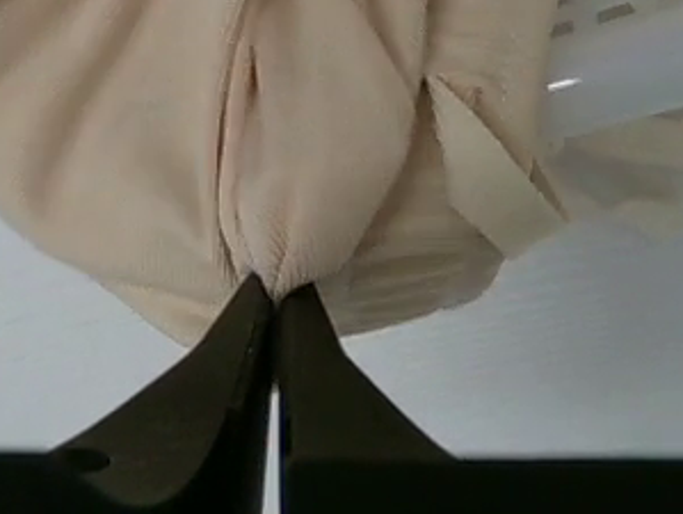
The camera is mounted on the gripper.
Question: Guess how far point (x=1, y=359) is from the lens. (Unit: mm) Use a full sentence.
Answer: The distance from the camera to point (x=1, y=359) is 340 millimeters.

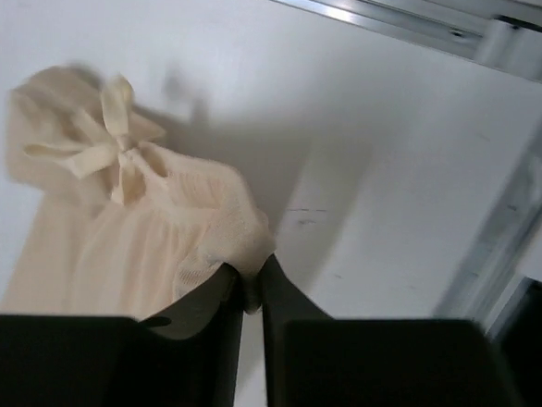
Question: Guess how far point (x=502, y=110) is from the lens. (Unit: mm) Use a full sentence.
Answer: The distance from the camera to point (x=502, y=110) is 244 millimeters.

